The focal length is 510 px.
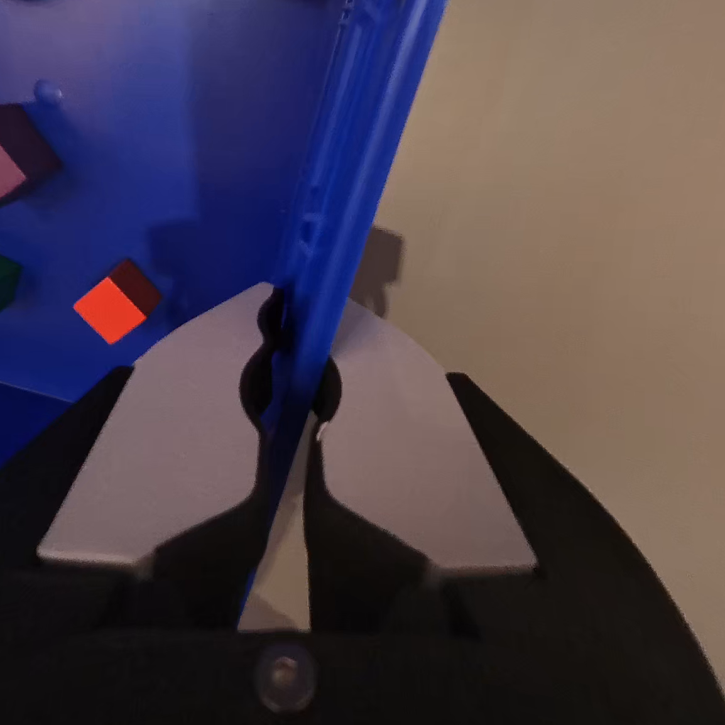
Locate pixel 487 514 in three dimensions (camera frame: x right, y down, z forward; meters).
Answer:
(0.016, 0.020, 0.075)

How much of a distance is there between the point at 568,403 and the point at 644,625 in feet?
0.554

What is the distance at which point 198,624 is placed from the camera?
13.2 cm

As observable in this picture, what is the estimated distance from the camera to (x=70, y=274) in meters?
0.184

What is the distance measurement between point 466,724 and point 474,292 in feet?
0.537

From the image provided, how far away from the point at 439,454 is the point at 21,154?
6.32 inches

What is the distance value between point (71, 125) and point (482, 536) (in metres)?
0.178

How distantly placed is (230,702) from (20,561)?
32 millimetres

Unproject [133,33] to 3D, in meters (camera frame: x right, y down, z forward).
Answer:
(-0.073, -0.105, 0.145)

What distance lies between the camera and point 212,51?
149mm

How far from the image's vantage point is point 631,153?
17.6 centimetres

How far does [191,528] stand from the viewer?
0.065 meters

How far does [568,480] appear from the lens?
3.22 inches

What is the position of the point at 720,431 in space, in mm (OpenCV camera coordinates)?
(143, 27, 234)

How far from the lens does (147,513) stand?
6.6 cm

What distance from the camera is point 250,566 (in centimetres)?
7.8

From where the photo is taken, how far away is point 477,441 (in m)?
0.085
